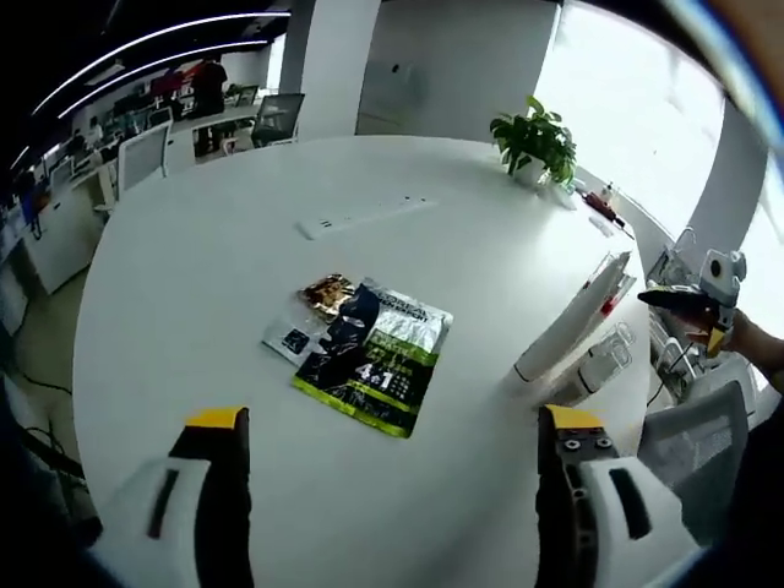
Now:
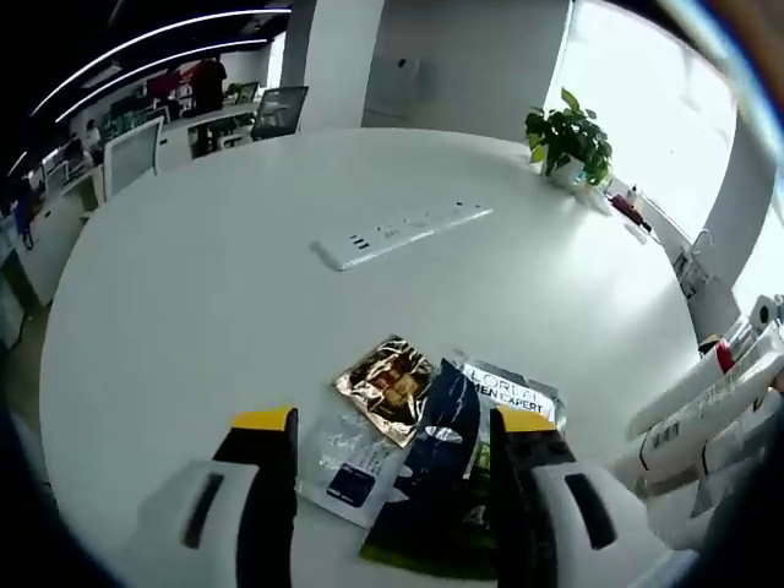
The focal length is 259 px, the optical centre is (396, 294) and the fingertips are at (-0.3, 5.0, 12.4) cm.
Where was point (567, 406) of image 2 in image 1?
[454, 325]
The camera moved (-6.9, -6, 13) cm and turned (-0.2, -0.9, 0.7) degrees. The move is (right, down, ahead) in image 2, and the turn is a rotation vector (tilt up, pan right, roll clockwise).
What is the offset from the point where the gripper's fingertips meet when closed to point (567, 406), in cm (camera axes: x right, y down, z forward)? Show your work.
Same point in image 1: (454, 325)
Lens distortion: too large to triangulate
Depth: about 16.8 cm
Right of the camera: about 14.4 cm
Down from the camera: about 9.4 cm
Offset = (right, down, depth) - fingertips = (14.4, 9.4, 16.8) - (-0.3, 5.0, 12.4) = (14.7, 4.4, 4.4) cm
Between the fingers? no
